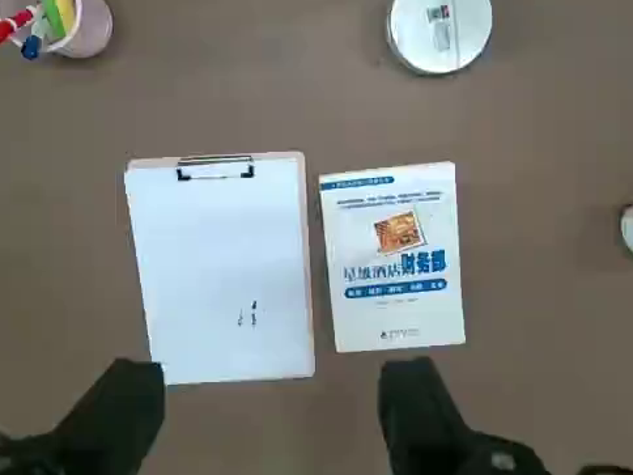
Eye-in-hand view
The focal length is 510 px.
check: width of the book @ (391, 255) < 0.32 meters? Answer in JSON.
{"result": true}
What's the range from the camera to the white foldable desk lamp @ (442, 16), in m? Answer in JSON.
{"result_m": 0.581}
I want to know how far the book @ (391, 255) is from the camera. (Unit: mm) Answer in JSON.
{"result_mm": 649}
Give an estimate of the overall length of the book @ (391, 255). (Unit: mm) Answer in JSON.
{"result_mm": 241}
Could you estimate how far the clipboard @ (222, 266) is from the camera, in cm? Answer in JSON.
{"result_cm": 65.8}
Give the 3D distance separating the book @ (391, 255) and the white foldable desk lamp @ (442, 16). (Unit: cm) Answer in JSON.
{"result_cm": 29.4}
